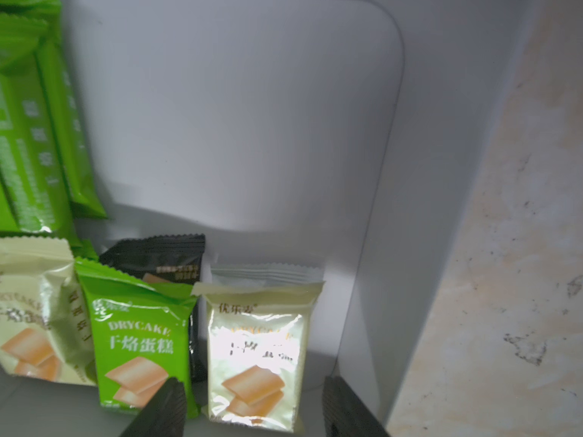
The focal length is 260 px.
- What horizontal-and-vertical displacement aligns the gripper with the pale yellow packet at [255, 340]?
- Left 1 mm / up 3 mm
- What's the depth of the pale yellow packet at [255, 340] in this frame?
- 106 mm
